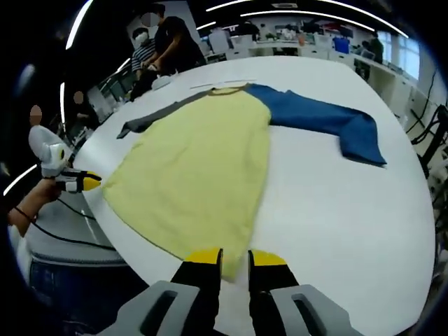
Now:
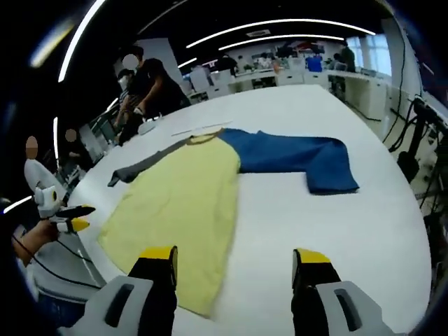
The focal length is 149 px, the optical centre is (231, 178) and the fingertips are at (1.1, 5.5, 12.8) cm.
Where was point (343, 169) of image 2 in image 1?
[372, 143]
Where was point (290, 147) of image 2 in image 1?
[322, 110]
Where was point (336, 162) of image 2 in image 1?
[366, 134]
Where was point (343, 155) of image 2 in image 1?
[372, 130]
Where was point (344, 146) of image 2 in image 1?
[373, 122]
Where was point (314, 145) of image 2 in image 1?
[345, 114]
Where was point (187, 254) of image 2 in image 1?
[210, 206]
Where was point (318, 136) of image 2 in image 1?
[349, 107]
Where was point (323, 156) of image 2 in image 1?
[354, 125]
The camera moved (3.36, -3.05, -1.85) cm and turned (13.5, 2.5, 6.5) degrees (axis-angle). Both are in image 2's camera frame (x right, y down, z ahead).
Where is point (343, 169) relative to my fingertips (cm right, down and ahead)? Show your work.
Same point in image 1: (372, 143)
Lens distortion: too large to triangulate
Depth ≈ 20.1 cm
Right of the camera ≈ 19.1 cm
Down from the camera ≈ -1.5 cm
Offset = (right, down, depth) - fingertips = (19.1, -1.5, 20.1) - (1.1, 5.5, 12.8) = (18.0, -7.0, 7.3) cm
Between the fingers? no
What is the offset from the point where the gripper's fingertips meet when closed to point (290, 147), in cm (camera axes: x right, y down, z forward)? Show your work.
Same point in image 1: (322, 110)
Lens distortion: too large to triangulate
Depth ≈ 28.2 cm
Right of the camera ≈ 12.2 cm
Down from the camera ≈ -6.3 cm
Offset = (right, down, depth) - fingertips = (12.2, -6.3, 28.2) - (1.1, 5.5, 12.8) = (11.1, -11.8, 15.4) cm
Between the fingers? no
